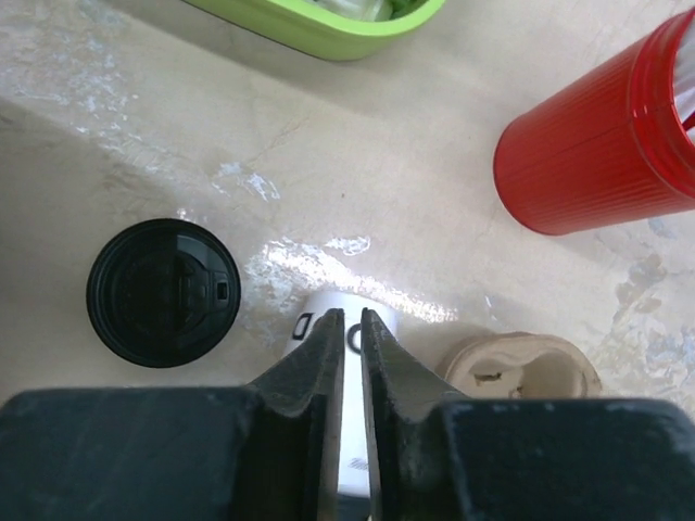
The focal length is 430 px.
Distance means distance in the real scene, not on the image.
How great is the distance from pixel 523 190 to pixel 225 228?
21.8cm

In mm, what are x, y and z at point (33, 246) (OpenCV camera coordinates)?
(-207, -13, 270)

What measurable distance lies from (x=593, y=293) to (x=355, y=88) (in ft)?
0.845

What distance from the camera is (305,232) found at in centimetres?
30.8

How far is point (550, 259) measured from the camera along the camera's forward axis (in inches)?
13.81

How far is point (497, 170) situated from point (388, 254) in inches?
4.43

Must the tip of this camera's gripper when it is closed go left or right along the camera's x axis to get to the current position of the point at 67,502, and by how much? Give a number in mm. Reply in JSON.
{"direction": "left", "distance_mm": 18}

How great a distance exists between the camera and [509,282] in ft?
1.120

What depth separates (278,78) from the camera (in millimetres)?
310

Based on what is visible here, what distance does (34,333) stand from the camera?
268 millimetres

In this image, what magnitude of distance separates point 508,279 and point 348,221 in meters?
0.138

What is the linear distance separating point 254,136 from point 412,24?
0.422 feet

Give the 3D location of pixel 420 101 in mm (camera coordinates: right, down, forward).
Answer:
(51, -130, 333)

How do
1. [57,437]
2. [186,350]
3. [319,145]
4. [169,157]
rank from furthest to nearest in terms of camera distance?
[319,145] → [169,157] → [186,350] → [57,437]

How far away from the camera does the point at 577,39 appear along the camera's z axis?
36.8 cm

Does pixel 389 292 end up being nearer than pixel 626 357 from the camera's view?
Yes

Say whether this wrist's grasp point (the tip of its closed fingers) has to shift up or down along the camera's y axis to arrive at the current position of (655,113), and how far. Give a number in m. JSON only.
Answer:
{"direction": "up", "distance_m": 0.092}

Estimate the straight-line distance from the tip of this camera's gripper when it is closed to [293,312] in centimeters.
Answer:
16.1

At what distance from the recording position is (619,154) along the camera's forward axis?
0.751ft

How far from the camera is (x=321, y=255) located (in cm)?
31.0

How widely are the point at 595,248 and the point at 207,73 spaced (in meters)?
0.337

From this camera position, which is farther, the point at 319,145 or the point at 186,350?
the point at 319,145

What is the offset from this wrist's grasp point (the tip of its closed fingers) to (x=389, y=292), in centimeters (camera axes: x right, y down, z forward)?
(2.6, 0.1, 17.0)

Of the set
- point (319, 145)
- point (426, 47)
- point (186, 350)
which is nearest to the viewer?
point (186, 350)

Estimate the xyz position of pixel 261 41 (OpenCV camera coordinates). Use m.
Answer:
(-0.069, -0.164, 0.309)

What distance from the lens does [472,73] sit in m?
0.345

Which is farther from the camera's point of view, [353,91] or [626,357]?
[626,357]
